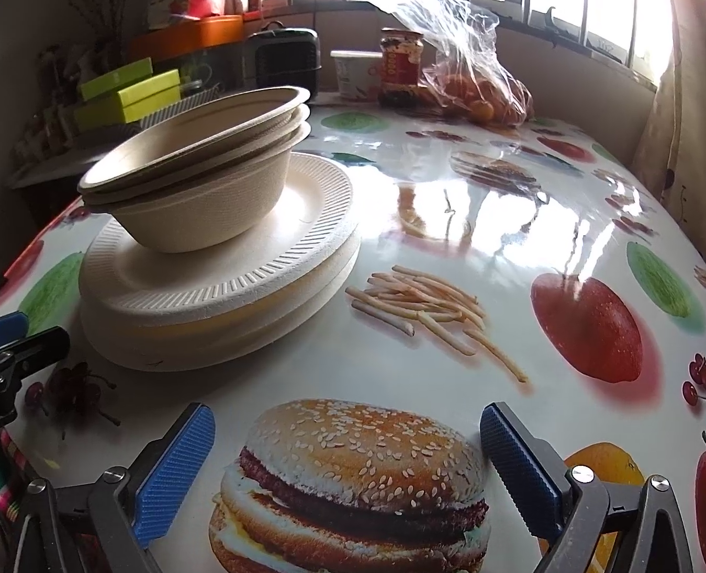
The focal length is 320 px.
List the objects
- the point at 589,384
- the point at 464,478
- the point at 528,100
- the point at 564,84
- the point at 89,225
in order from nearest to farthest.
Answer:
the point at 464,478 < the point at 589,384 < the point at 89,225 < the point at 528,100 < the point at 564,84

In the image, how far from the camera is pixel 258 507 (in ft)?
0.281

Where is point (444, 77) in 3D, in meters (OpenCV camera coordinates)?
(0.149, -0.345, 0.432)

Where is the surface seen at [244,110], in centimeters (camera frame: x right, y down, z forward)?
(-7.1, -11.9, 18.3)

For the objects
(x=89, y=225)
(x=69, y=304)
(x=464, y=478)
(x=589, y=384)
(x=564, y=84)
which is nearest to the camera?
(x=464, y=478)

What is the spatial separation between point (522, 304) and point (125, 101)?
0.665 metres

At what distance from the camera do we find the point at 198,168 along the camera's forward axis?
103mm

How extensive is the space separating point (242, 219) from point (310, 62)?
0.411m

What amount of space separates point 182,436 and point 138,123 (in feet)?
1.911

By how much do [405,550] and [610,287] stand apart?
0.667 ft

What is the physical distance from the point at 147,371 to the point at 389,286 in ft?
0.413

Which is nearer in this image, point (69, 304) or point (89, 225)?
point (69, 304)

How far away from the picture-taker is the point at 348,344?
0.449ft

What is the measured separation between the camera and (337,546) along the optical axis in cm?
7.7

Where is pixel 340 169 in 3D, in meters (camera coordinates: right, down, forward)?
(-0.008, -0.074, 0.195)

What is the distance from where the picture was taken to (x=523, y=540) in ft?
0.244

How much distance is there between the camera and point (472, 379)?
0.124 meters

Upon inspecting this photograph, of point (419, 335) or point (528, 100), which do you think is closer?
point (419, 335)

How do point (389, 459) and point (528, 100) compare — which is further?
point (528, 100)

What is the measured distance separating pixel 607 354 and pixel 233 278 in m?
0.195

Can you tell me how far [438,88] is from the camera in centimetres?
44.4

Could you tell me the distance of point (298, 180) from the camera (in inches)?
8.10

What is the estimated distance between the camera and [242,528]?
8.0 cm
